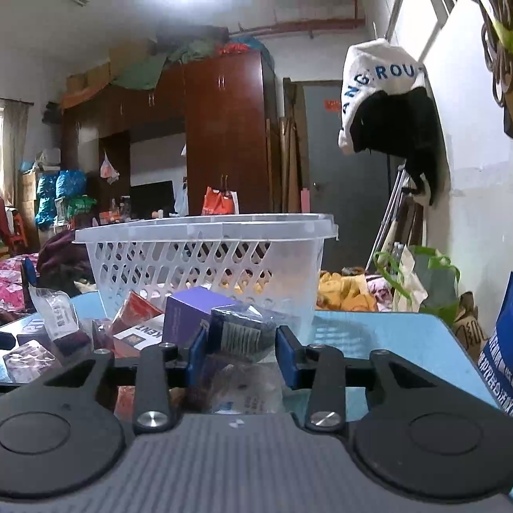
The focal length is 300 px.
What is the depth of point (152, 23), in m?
2.46
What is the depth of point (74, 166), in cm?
311.1
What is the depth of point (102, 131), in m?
2.87
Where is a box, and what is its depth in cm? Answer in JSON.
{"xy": [188, 309], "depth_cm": 15.4}
